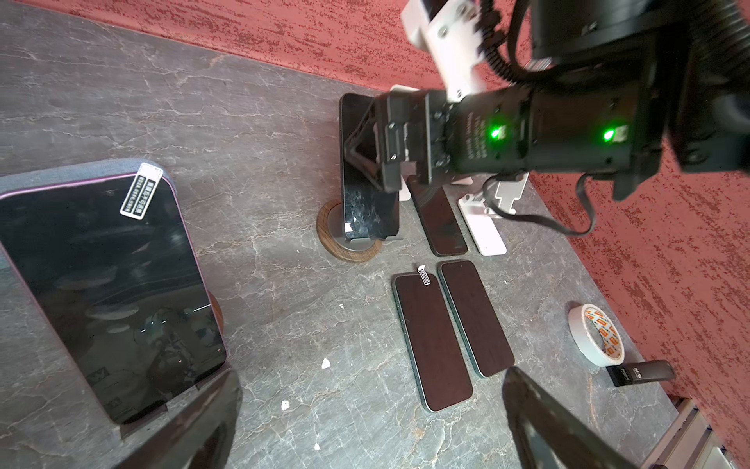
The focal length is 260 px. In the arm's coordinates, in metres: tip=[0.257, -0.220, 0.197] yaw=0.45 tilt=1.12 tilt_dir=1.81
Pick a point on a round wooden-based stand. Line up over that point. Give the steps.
Round wooden-based stand: pixel (323, 235)
Where the gripper would land: (284, 414)
Offset right in the picture ≈ 0.015 m
Offset up in the picture ≈ 0.178 m
Picture right, in the arm's axes = (cos(yaw), sin(yaw)) = (cos(0.45), sin(0.45)) = (0.900, 0.435)
Picture up, in the arm's axes = (-sin(yaw), cos(yaw)) = (-0.435, 0.900)
Move = offset right · picture right + offset up · picture up = 0.015 · (0.900, 0.435) + 0.178 · (-0.435, 0.900) = (-0.064, 0.167) m
Target = tip + move = (0.257, -0.220) + (-0.064, 0.167) = (0.193, -0.053) m
Length of the move = √((-0.064)² + 0.167²) = 0.179 m
Already lined up (within 0.02 m)? 0.179 ≥ 0.02, so no
